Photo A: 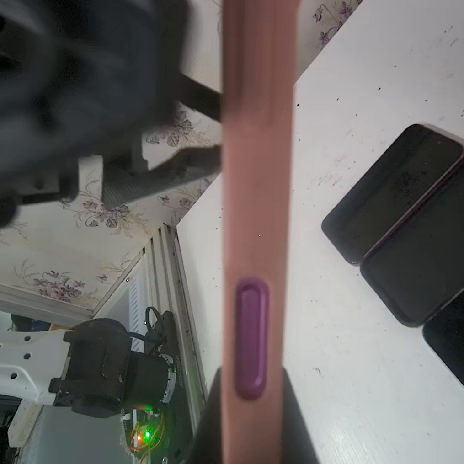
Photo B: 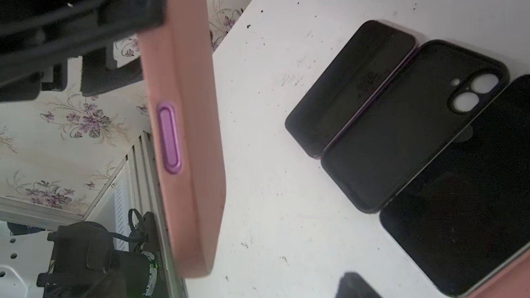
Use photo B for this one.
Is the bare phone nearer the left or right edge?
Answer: right
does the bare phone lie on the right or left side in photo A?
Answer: right
